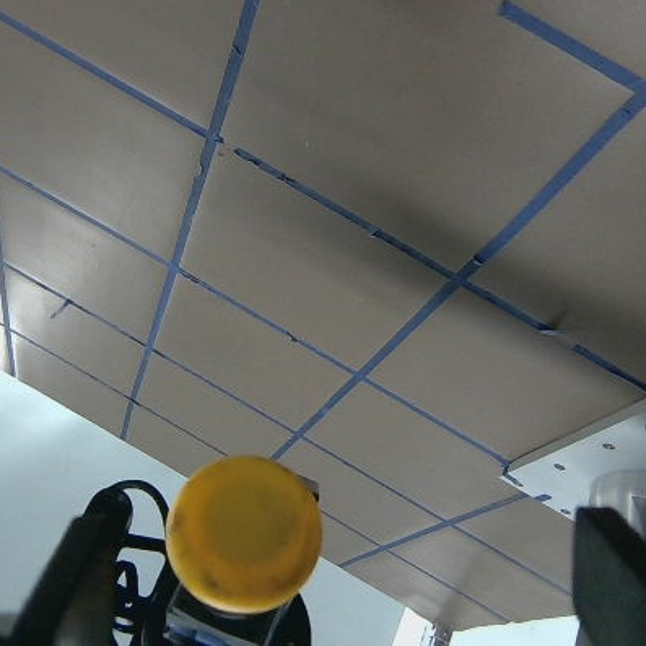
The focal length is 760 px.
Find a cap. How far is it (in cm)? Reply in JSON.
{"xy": [244, 528], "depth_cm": 17.6}
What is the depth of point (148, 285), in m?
0.893
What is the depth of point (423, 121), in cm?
52.3
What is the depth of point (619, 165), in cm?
48.0
